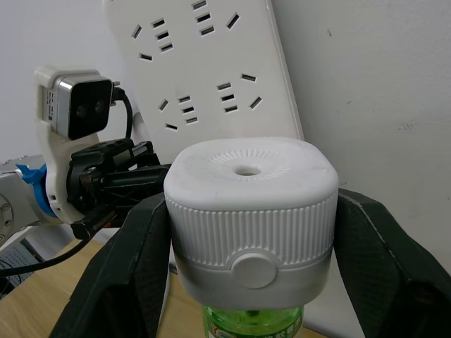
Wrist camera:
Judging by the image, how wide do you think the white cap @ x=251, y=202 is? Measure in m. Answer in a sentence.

The true width of the white cap @ x=251, y=202 is 0.050 m.

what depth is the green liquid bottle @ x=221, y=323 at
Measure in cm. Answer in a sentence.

Seen from the camera, the green liquid bottle @ x=221, y=323 lies at a depth of 9.8 cm.

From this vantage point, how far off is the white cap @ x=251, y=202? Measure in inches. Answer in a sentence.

The camera sees the white cap @ x=251, y=202 at a depth of 2.9 in.

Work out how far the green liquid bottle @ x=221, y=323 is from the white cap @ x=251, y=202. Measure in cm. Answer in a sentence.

The actual distance between the green liquid bottle @ x=221, y=323 and the white cap @ x=251, y=202 is close to 5.3 cm.

